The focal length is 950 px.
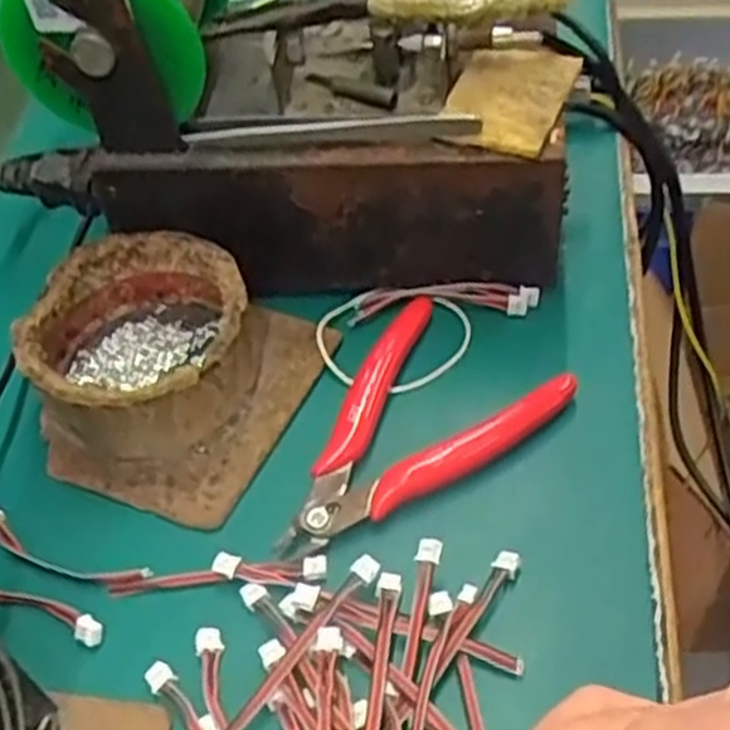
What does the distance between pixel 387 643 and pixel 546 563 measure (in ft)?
0.21

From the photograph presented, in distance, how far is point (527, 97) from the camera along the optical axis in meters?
0.36

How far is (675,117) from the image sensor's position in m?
1.05

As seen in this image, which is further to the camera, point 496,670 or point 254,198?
point 254,198

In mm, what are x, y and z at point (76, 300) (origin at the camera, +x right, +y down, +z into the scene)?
(-114, -25, 386)

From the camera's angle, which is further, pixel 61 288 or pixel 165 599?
pixel 61 288

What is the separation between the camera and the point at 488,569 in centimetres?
31.3

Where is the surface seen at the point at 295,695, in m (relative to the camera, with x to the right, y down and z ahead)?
(-0.022, 0.101, 0.287)

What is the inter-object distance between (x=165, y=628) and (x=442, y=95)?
8.69 inches

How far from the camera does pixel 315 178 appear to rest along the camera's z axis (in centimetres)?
36.3

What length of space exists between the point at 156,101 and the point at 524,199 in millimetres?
138

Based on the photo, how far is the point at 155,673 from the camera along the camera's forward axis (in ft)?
0.98

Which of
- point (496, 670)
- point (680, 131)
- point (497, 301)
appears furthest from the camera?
point (680, 131)

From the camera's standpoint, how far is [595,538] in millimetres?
323

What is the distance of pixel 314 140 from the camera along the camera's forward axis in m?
0.36

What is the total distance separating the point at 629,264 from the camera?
40.9 centimetres

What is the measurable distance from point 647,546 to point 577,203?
0.597 ft

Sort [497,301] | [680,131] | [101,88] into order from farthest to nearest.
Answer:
[680,131] → [497,301] → [101,88]

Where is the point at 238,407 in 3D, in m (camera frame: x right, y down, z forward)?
(-0.048, 0.016, 0.364)

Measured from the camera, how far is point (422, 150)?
35.5cm

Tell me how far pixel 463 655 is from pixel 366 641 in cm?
3.1

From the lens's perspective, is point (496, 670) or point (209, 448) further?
point (209, 448)

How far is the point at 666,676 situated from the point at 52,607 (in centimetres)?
20.4
